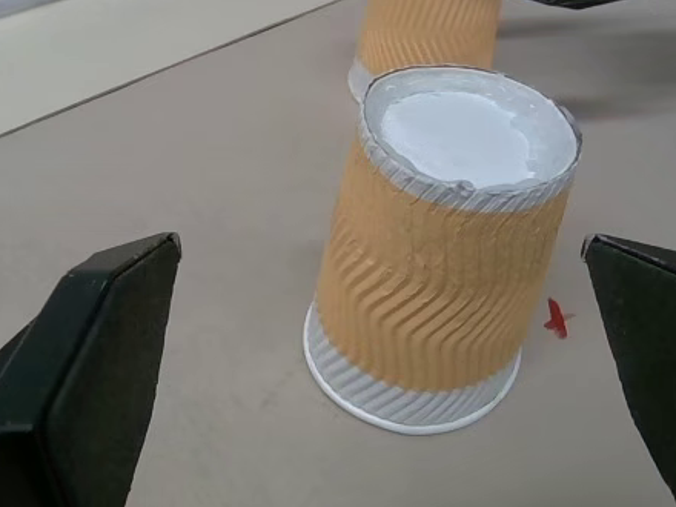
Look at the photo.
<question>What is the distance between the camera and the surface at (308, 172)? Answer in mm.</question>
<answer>About 254mm.</answer>
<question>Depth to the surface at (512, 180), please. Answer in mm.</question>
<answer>Approximately 135mm.</answer>
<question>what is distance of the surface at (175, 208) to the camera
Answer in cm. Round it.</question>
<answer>Maybe 24cm.</answer>
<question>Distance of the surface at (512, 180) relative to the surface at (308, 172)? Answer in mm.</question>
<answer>Roughly 131mm.</answer>
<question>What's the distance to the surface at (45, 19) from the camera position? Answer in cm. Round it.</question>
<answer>Close to 34cm.</answer>
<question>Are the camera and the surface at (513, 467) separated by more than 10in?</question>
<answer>No.</answer>
